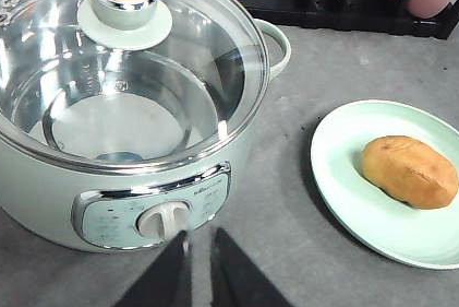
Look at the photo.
- the potato width, estimated: 6.1 cm
- camera depth of the potato: 48.7 cm
